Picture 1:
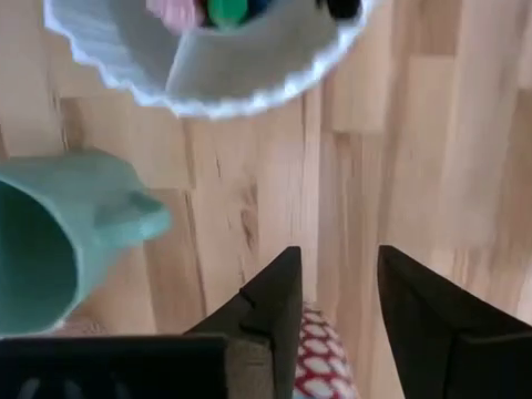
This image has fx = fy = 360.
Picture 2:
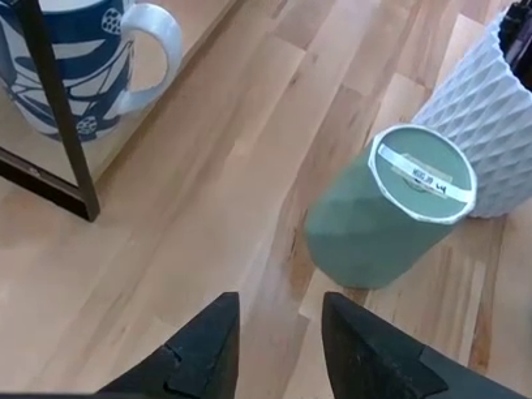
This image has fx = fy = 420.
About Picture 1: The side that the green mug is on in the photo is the left.
